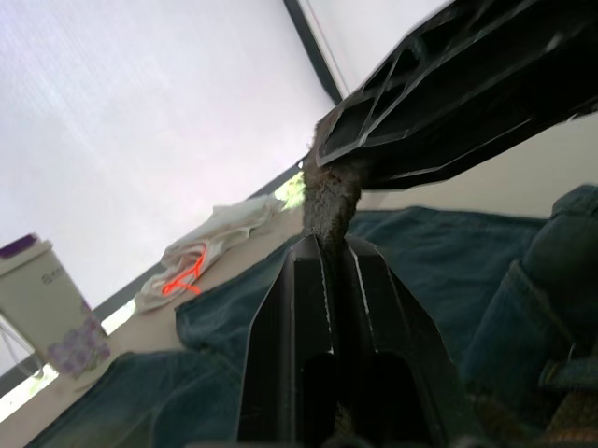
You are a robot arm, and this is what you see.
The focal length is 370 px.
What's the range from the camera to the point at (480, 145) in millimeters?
84 mm
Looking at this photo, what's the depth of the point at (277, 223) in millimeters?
681 mm
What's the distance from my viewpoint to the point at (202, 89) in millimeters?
1010 mm
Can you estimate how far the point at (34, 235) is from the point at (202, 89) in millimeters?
707 mm
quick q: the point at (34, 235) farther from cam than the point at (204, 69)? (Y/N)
N
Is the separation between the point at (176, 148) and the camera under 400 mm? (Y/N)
N
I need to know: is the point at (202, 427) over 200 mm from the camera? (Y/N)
Y
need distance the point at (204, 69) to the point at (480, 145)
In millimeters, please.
1059 mm
